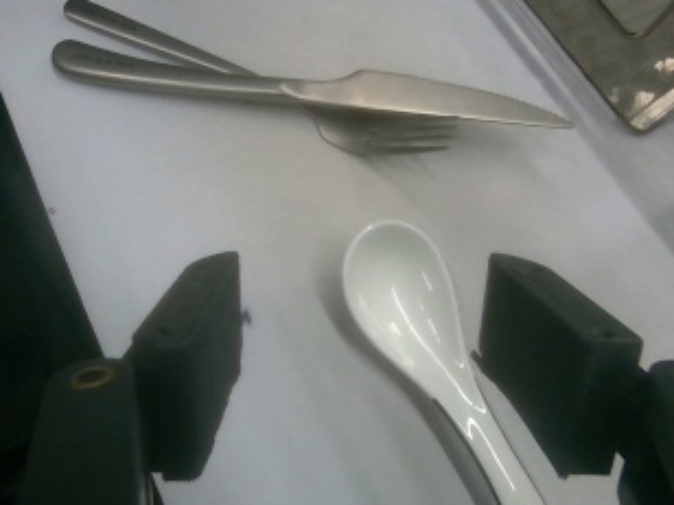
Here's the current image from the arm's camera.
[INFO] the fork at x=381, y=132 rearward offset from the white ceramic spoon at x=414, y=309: 31mm
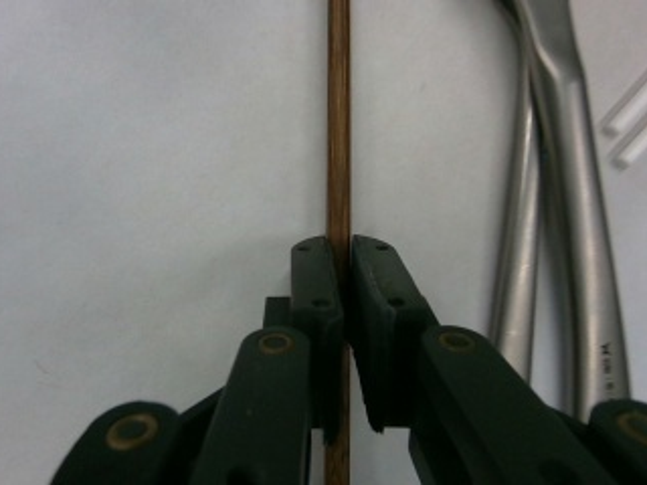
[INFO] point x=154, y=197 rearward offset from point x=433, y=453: 37mm
